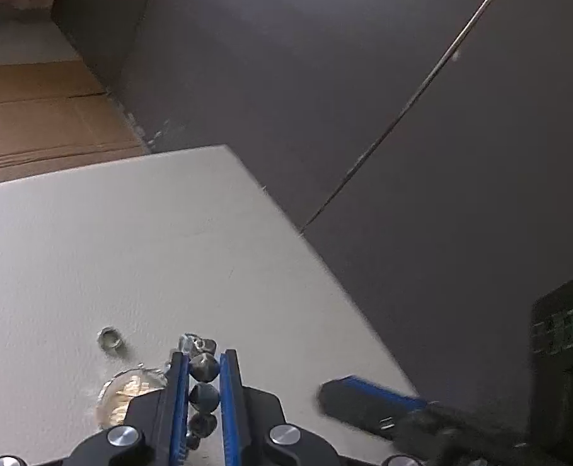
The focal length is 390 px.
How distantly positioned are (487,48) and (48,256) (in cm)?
60.6

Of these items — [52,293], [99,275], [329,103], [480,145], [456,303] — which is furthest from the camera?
[329,103]

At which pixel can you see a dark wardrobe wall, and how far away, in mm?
(393, 18), 553 mm

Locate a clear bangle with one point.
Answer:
(128, 394)

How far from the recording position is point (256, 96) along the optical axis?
75.8 cm

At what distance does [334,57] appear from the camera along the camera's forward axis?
2.086ft

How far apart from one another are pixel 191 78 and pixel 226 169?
62.4 centimetres

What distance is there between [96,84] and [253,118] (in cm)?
65.5

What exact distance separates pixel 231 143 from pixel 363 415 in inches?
28.84

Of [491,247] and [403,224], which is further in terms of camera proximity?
[403,224]

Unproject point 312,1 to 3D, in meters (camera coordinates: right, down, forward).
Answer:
(0.069, -0.425, 0.626)

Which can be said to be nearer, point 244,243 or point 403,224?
point 244,243

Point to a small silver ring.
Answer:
[111, 339]

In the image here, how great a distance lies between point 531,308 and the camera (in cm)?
52.1

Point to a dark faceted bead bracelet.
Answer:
(204, 397)

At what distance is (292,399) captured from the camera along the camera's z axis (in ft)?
0.74

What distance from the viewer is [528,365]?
531mm

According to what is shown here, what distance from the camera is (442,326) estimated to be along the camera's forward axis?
62.7cm

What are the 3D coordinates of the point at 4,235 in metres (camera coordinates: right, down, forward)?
(-0.161, -0.001, 0.181)

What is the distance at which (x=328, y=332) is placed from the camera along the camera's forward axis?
27.9 cm

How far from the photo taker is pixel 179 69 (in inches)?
34.02
